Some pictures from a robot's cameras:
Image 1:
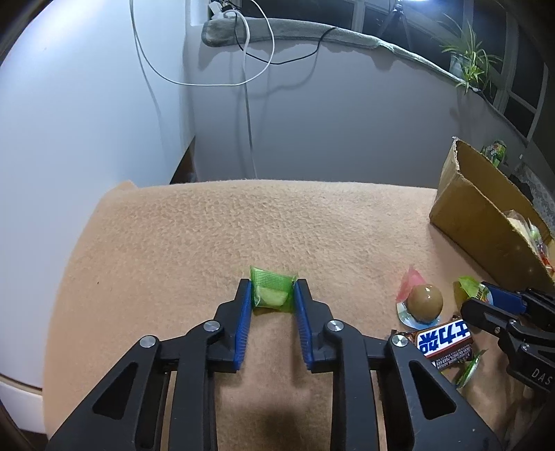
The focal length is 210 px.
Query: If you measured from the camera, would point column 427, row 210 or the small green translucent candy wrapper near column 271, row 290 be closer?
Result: The small green translucent candy wrapper near column 271, row 290, by the look of it.
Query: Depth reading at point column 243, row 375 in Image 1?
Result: Around 3.6 inches.
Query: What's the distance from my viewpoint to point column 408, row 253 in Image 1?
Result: That's 5.7 inches.
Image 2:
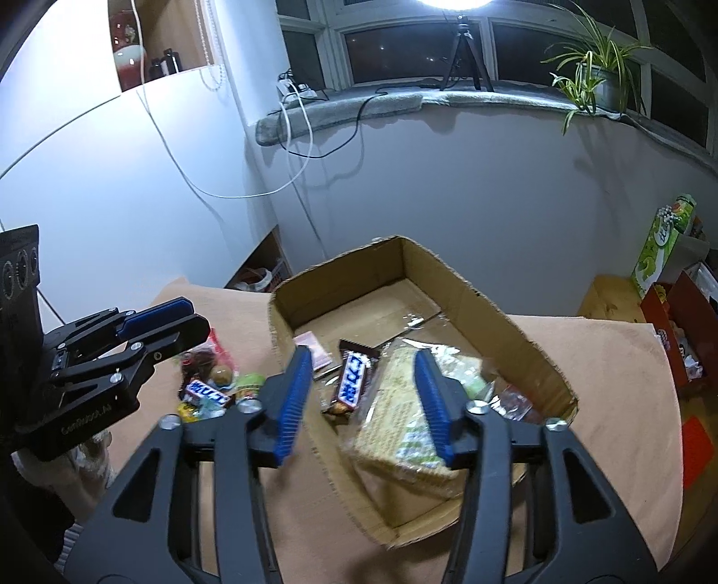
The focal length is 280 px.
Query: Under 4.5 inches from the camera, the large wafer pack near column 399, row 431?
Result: no
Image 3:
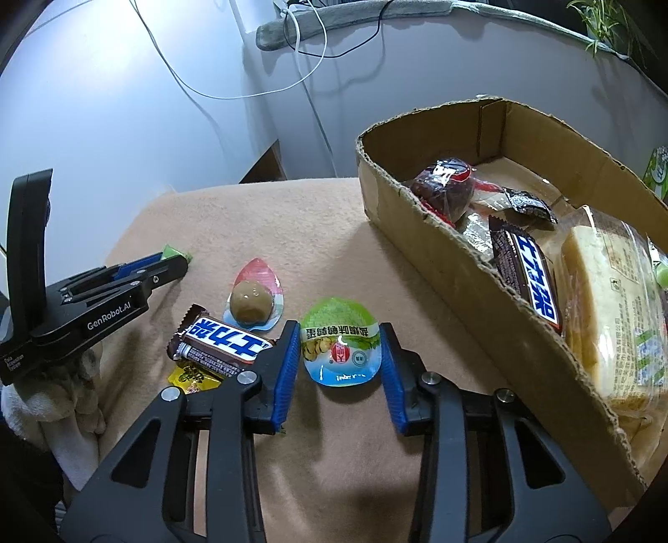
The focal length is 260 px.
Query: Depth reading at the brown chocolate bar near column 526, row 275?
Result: The brown chocolate bar near column 526, row 275 sits about 3.8 inches away.
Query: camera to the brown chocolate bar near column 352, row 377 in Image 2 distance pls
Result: Somewhere near 9.1 inches.
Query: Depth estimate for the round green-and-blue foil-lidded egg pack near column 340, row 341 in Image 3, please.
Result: Approximately 4.3 inches.
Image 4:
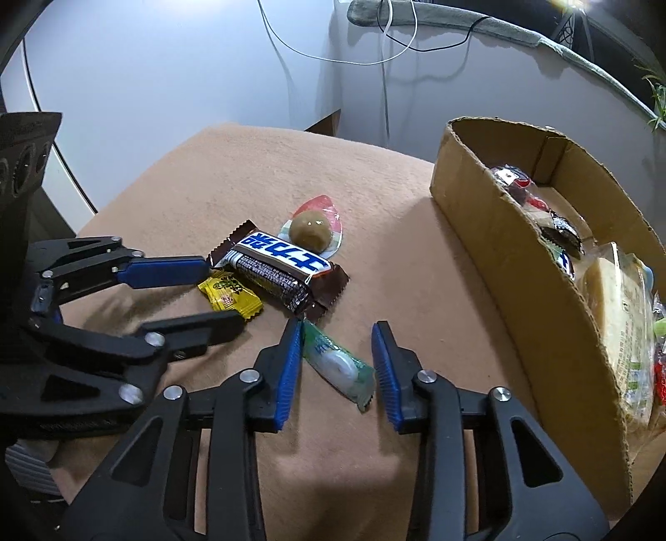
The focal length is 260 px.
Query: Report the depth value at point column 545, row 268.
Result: Around 2.9 inches.
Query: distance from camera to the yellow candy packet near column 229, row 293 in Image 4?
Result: It's roughly 5.2 inches from the lens.
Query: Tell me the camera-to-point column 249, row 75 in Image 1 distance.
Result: 16.3 inches from the camera.
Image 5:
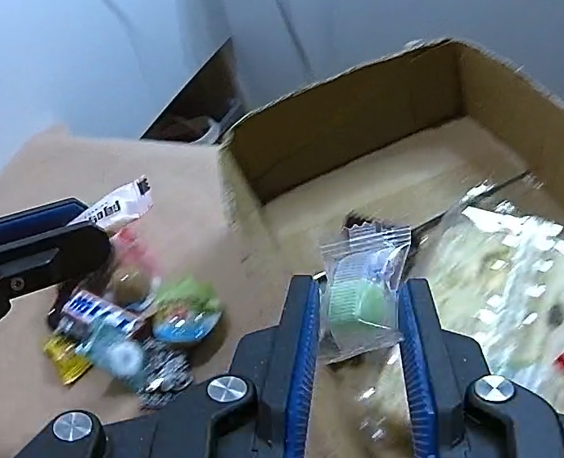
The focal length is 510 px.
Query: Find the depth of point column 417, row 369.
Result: Somewhere near 3.5 inches.
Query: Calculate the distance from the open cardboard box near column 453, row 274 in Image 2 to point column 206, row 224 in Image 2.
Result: Roughly 21.6 inches.
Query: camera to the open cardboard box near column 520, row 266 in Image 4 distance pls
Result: I'd say 3.6 inches.
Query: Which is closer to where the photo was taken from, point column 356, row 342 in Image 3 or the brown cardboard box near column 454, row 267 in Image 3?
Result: The brown cardboard box near column 454, row 267 in Image 3, I think.
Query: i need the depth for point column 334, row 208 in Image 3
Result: 7.6 inches from the camera.
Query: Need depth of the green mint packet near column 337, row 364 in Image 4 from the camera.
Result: About 4.2 inches.
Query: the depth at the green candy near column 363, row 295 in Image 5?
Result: I'd estimate 4.8 inches.
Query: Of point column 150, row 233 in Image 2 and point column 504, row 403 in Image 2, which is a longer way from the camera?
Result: Point column 150, row 233 in Image 2 is deeper.
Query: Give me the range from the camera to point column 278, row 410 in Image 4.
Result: It's roughly 2.6 inches from the lens.
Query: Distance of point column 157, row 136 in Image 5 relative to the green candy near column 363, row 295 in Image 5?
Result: Straight line: 31.7 inches.
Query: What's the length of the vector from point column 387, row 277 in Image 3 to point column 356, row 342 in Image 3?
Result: It comes to 2.0 inches.
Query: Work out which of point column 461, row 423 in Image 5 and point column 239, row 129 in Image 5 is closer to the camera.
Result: Point column 461, row 423 in Image 5 is in front.
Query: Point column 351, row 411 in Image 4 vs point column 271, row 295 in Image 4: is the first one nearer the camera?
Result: yes
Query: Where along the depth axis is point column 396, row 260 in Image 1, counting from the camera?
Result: Roughly 5.5 inches.
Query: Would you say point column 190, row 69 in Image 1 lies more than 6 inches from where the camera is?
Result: yes
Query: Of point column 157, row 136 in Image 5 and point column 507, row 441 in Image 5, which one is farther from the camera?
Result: It would be point column 157, row 136 in Image 5.
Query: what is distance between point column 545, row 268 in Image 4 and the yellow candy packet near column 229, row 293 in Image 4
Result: Close to 5.9 inches.
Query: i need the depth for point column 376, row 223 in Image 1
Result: 6.4 inches, roughly.
